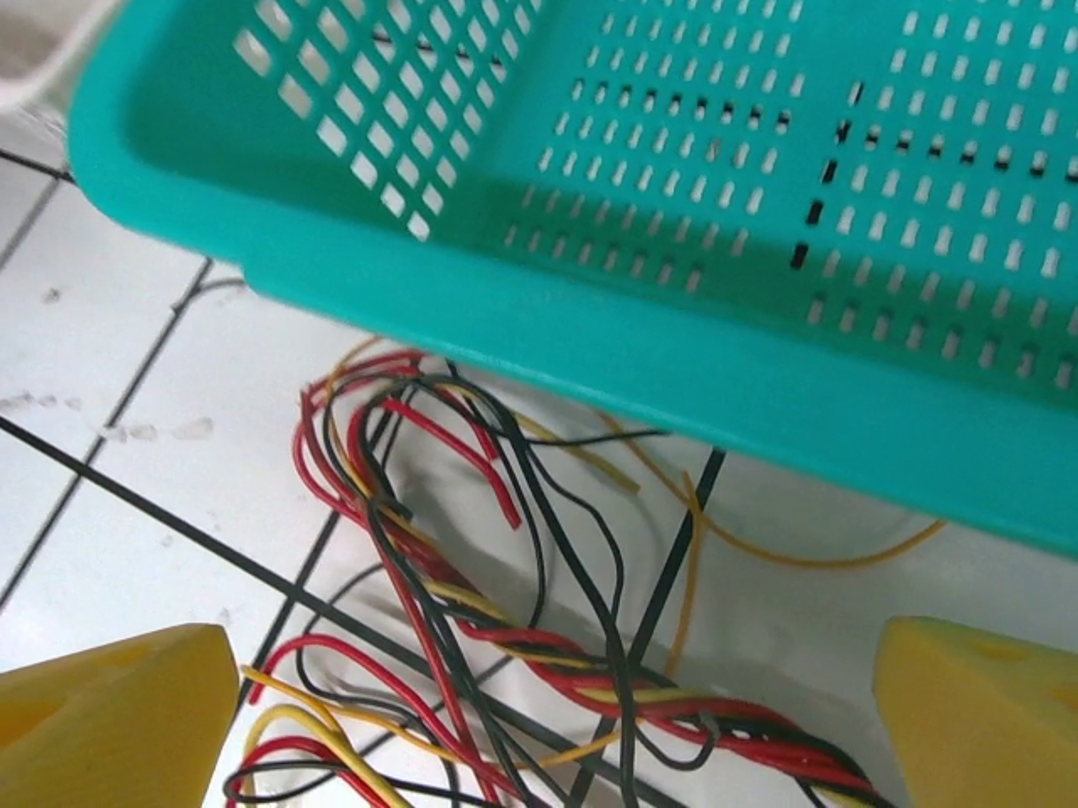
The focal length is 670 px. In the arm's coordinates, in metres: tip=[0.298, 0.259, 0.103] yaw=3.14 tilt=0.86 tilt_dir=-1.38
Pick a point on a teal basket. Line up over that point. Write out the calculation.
Teal basket: at (768, 228)
Going straight down, the gripper lands at: (623, 664)
Error right in the image ~ 0.052 m
Error up in the image ~ 0.122 m
Image right, in the arm's axes = (cos(yaw), sin(yaw)) = (cos(3.14), sin(3.14)) = (-1.000, 0.002)
Image up, in the arm's axes = (-sin(yaw), cos(yaw)) = (-0.002, -1.000)
Move = error right * image right + error up * image up = 0.052 * (-1.000, 0.002) + 0.122 * (-0.002, -1.000) = (-0.052, -0.122) m
New position = tip + move = (0.298, 0.259) + (-0.052, -0.122) = (0.246, 0.137) m
Distance to move = sqrt((-0.052)**2 + (-0.122)**2) = 0.133 m
Lined up before moving (within 0.02 m)? 0.133 >= 0.02, so no
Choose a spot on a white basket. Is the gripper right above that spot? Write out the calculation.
White basket: at (46, 34)
Going straight down, the gripper lands at: (623, 664)
Error right in the image ~ -0.256 m
Error up in the image ~ 0.286 m
Image right, in the arm's axes = (cos(yaw), sin(yaw)) = (cos(3.14), sin(3.14)) = (-1.000, 0.002)
Image up, in the arm's axes = (-sin(yaw), cos(yaw)) = (-0.002, -1.000)
Move = error right * image right + error up * image up = -0.256 * (-1.000, 0.002) + 0.286 * (-0.002, -1.000) = (0.255, -0.287) m
New position = tip + move = (0.298, 0.259) + (0.255, -0.287) = (0.553, -0.028) m
Distance to move = sqrt(0.255**2 + (-0.287)**2) = 0.384 m
Lined up (within 0.02 m)? 0.384 >= 0.02, so no
